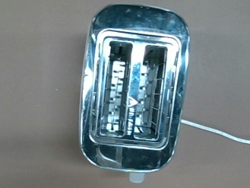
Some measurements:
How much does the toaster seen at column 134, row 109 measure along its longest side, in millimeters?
My estimate is 243 millimeters.
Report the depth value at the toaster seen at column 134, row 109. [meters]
Depth: 0.440 meters.
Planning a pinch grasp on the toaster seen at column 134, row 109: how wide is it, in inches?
Probably around 6.0 inches.
